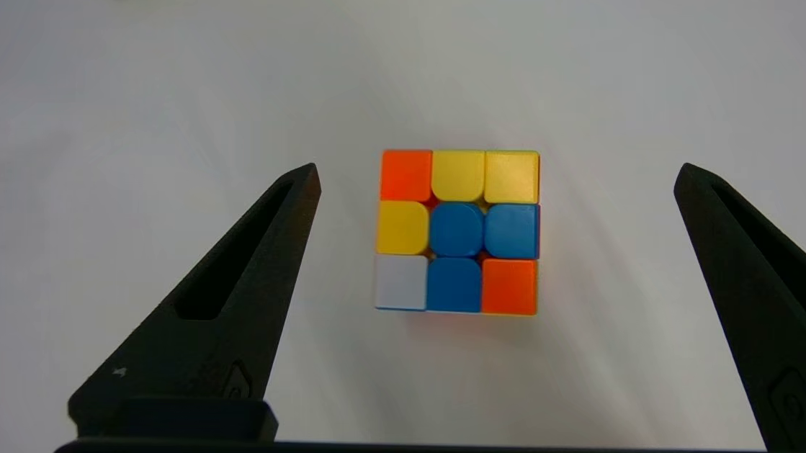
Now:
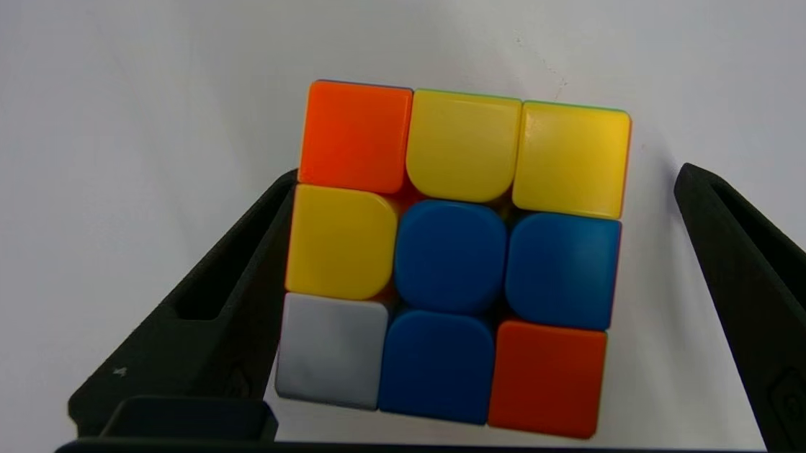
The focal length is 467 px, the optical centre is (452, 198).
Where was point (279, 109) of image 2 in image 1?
[352, 188]
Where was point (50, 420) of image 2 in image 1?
hidden
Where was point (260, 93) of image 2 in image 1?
[338, 179]
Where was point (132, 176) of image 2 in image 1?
hidden
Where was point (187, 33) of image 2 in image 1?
[288, 144]
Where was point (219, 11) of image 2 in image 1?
[308, 128]
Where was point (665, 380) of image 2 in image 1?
[631, 352]
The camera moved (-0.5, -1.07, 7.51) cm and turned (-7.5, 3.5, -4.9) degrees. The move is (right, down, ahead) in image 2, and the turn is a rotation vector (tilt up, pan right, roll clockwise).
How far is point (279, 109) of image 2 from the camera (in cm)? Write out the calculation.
In image 1: (352, 188)
Lens distortion: small
With the camera's turn undone = (352, 188) rotated by (7.5, -3.5, 4.9) degrees = (324, 116)
Parallax in x = 324 - 279 = 45 px
Pixels from centre = 324 - 452 = -128 px
Depth = (focal length × move right - pixels from centre × move ahead) / parallax = (467 × (-0.5) - (-128) × 7.51) / 45 = (-233.5 - (-961.28)) / 45 = 727.78 / 45 = 16.2 cm
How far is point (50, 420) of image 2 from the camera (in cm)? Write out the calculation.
In image 1: hidden, so can't triangulate
Estimated depth ≈ 15.1 cm
